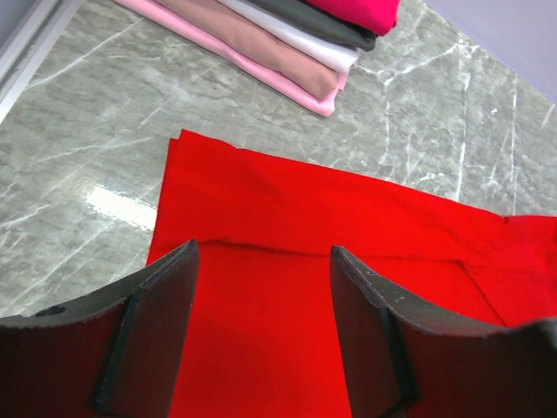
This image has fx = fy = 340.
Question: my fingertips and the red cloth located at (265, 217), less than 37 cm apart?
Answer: Yes.

